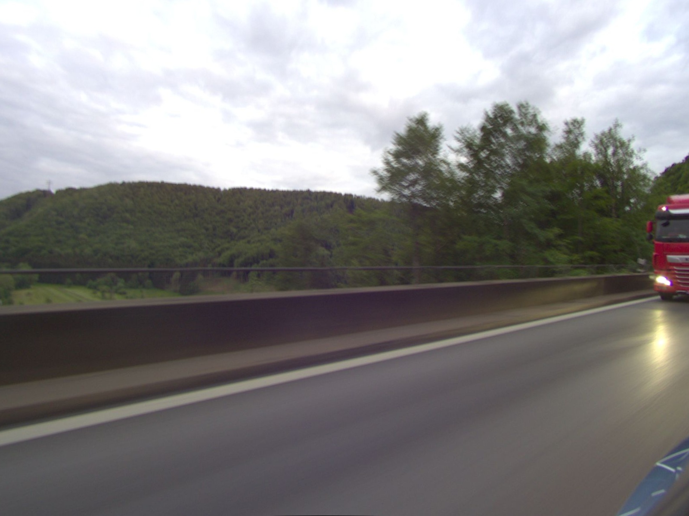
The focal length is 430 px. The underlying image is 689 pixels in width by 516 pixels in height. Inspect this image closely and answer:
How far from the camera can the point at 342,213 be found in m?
57.0

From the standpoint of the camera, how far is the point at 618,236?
53.5 meters

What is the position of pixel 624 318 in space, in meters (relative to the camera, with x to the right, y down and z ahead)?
(6.69, 1.40, 10.56)

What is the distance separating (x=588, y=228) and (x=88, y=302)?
5774 cm

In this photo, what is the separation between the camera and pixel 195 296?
5.74 metres

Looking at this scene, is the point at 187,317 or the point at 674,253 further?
the point at 674,253

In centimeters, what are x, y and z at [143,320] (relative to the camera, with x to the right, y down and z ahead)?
(-237, 72, 495)

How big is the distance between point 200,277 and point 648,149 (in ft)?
214

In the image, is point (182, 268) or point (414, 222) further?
point (414, 222)

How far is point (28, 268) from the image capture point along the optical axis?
4336 mm

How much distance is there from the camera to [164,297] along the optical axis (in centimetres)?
551

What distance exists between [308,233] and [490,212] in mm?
23459

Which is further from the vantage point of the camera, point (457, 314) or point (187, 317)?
point (457, 314)

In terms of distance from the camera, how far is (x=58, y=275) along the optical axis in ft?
15.1

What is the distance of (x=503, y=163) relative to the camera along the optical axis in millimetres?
44252

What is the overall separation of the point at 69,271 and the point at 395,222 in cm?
4797

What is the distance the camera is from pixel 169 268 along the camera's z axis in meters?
5.32

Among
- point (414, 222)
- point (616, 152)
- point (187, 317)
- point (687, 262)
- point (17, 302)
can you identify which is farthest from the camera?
point (616, 152)

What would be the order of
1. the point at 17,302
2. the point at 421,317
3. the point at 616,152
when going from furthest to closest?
the point at 616,152, the point at 421,317, the point at 17,302

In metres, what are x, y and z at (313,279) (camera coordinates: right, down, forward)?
(-4.71, 3.05, 63.61)

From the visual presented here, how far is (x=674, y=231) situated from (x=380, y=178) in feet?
106

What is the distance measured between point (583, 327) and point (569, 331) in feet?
2.84

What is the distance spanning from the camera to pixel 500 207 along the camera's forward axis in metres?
49.2
